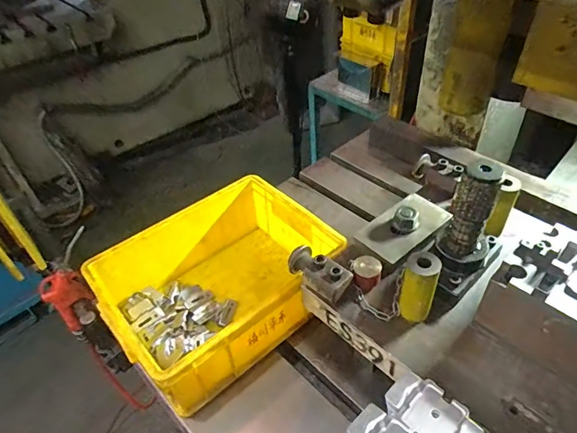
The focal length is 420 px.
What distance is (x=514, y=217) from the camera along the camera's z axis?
26.13 inches

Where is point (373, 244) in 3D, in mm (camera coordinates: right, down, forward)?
(130, 42, 628)

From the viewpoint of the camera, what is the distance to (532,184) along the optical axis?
2.694 feet

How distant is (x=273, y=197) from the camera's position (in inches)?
30.70

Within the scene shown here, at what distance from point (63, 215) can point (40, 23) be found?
1.081 metres

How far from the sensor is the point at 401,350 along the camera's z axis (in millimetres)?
503

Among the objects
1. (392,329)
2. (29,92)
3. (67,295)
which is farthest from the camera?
(29,92)

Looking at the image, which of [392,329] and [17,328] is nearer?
[392,329]

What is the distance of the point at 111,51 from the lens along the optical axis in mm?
2381

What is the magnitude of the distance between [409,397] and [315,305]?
7.98 inches

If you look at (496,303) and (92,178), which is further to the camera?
(92,178)

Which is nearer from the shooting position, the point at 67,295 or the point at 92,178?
the point at 67,295

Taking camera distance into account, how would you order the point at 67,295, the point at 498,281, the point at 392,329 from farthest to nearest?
1. the point at 67,295
2. the point at 392,329
3. the point at 498,281

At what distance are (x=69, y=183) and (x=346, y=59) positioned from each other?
6.025 ft

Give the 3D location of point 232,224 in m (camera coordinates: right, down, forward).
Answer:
(-0.108, 0.015, 0.824)

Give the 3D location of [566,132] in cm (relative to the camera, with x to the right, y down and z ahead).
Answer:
(87.3, -26.3, 126.2)

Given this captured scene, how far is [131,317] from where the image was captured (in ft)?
2.289

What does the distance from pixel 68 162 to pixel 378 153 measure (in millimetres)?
2059

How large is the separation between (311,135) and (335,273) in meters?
1.274

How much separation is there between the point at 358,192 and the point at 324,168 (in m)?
0.128

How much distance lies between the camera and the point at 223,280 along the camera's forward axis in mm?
781

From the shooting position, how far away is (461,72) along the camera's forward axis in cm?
31.4

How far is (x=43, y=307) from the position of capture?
1.970m
